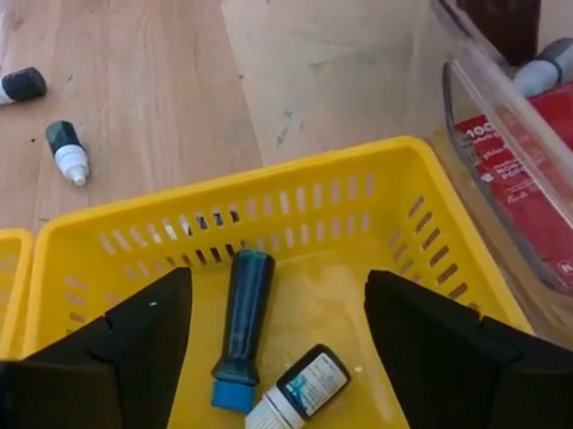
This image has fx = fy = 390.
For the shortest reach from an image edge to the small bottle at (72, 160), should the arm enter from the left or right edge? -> left
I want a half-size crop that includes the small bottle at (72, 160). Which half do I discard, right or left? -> right
